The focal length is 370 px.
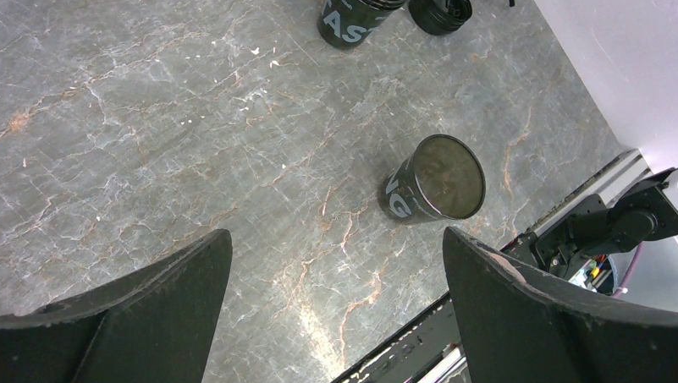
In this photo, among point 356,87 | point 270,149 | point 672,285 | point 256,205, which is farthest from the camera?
point 672,285

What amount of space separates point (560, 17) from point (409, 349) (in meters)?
0.698

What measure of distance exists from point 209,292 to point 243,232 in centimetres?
23.8

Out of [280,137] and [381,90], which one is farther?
[381,90]

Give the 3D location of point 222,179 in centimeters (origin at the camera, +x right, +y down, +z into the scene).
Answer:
(-11.6, -1.2, 36.2)

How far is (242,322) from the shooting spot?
333 mm

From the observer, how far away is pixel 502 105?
0.574 meters

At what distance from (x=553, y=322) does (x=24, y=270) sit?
35.5 centimetres

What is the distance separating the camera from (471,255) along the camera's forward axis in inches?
4.58

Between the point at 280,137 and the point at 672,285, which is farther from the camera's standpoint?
the point at 672,285

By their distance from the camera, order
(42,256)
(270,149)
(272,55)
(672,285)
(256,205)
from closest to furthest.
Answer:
(42,256) < (256,205) < (270,149) < (272,55) < (672,285)

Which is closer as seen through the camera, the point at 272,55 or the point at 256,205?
the point at 256,205

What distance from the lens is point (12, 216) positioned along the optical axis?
286 mm

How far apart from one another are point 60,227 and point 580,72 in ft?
2.768

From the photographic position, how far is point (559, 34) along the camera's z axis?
70.5 centimetres

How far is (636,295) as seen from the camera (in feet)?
1.871

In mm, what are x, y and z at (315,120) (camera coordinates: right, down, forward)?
(-28, -83, 425)

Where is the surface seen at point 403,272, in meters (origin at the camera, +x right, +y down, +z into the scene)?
(0.073, 0.092, 0.416)

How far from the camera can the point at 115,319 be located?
72mm

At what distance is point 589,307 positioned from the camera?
0.227 feet

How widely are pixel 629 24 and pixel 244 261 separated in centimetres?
76.3

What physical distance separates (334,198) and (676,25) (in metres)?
0.654

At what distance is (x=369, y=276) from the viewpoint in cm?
39.7
